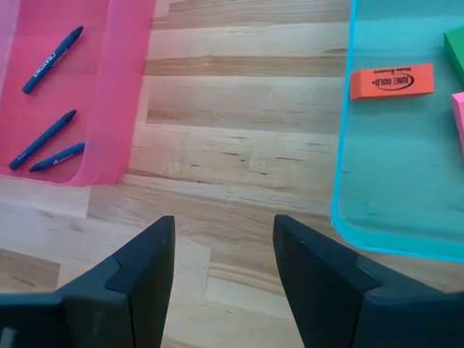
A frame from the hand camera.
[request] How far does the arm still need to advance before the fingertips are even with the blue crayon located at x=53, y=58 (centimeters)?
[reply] 23.4 cm.
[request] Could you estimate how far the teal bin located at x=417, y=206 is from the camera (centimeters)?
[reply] 20.7 cm.
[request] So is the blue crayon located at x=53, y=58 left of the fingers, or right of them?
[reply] Left.
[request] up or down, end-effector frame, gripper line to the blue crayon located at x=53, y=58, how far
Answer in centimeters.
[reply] Up: 5.6 cm.
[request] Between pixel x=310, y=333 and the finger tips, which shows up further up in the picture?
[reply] The finger tips.
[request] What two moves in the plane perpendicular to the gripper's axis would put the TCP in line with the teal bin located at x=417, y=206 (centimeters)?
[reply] Right: 13.4 cm; down: 3.6 cm.
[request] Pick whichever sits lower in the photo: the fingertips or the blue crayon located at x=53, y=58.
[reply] The fingertips.
